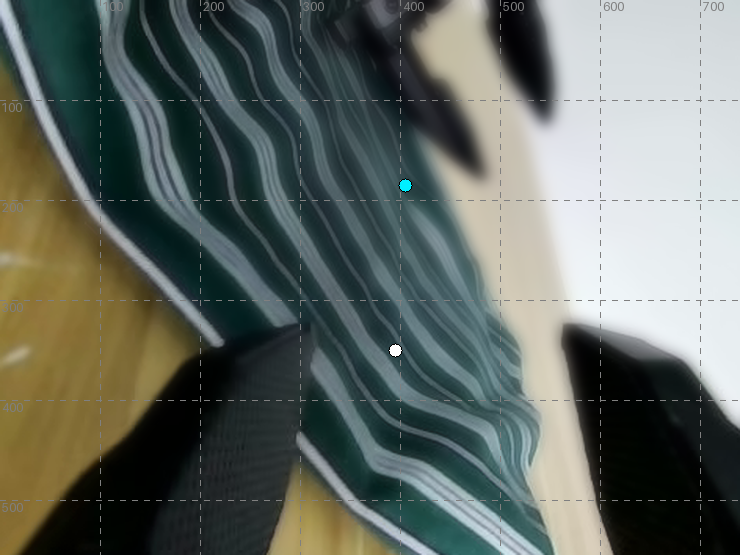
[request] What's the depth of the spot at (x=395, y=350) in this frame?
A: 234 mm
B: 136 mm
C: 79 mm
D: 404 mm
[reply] A
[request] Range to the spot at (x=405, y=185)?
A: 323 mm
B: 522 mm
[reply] A
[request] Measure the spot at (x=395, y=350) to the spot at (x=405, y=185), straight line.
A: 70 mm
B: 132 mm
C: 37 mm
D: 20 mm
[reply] B
